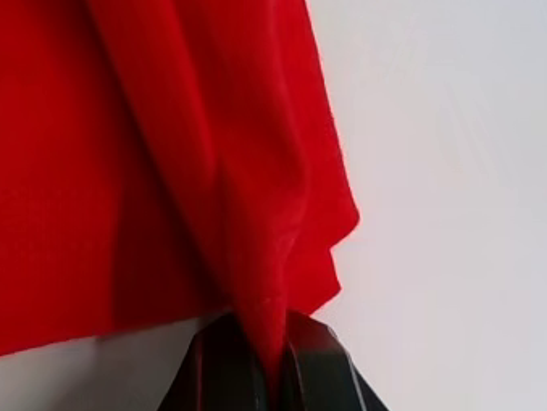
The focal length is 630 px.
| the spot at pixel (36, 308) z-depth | 7.3 centimetres. |
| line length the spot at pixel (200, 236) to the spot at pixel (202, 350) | 2.2 centimetres. |
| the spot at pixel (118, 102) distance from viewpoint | 8.7 centimetres. |
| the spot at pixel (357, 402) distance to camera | 6.7 centimetres. |
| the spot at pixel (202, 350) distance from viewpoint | 7.1 centimetres. |
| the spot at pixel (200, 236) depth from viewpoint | 9.0 centimetres. |
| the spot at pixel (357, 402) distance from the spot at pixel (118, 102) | 5.1 centimetres. |
